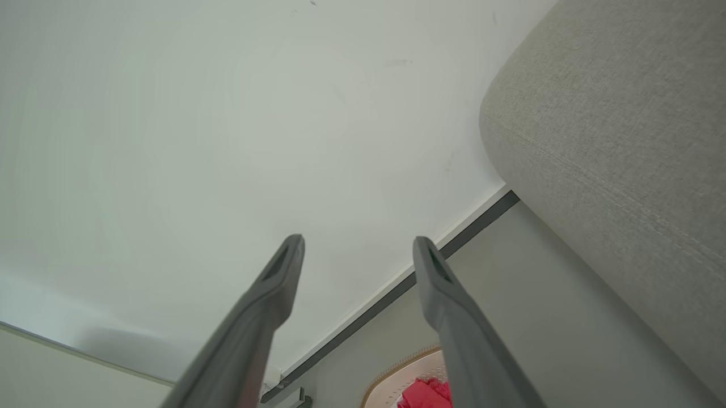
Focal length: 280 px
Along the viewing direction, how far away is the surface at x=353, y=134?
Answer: Roughly 557 millimeters from the viewpoint.
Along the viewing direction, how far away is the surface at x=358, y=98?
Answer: Roughly 519 millimeters from the viewpoint.
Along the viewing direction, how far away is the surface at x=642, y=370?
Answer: Roughly 349 millimeters from the viewpoint.
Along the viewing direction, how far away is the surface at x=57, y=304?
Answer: Roughly 791 millimeters from the viewpoint.
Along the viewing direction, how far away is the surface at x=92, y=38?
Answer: Roughly 435 millimeters from the viewpoint.
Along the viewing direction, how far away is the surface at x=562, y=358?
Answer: Roughly 435 millimeters from the viewpoint.
